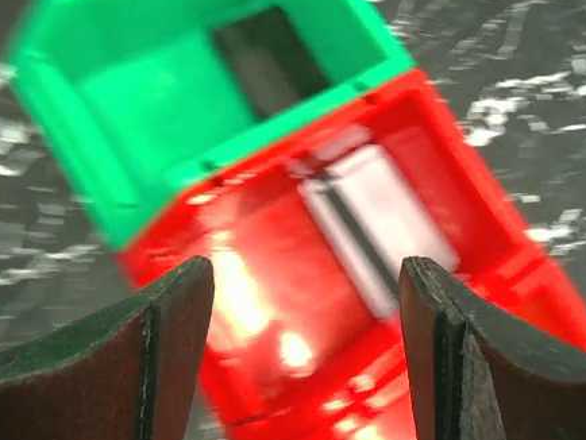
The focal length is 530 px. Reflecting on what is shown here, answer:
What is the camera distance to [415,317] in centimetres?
12.8

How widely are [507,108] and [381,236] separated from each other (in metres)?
0.144

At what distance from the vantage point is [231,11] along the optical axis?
1.112 ft

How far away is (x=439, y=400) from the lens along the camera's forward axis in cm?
10.3

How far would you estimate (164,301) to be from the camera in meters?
0.111

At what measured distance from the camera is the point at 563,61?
0.389m

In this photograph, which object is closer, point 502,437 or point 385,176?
point 502,437

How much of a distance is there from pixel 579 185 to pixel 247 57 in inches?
9.83

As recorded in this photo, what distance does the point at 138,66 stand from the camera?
1.089 ft

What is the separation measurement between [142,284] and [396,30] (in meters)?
0.246

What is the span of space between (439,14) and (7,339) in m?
0.348

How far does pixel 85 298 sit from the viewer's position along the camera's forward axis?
0.301 meters

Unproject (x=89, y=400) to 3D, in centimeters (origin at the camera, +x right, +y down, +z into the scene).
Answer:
(-2.7, 2.4, 7.3)

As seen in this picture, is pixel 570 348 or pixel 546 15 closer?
pixel 570 348

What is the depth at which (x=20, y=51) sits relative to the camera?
0.279 meters

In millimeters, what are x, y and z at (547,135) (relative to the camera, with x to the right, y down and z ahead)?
(186, -61, 371)

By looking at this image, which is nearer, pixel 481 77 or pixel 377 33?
pixel 377 33
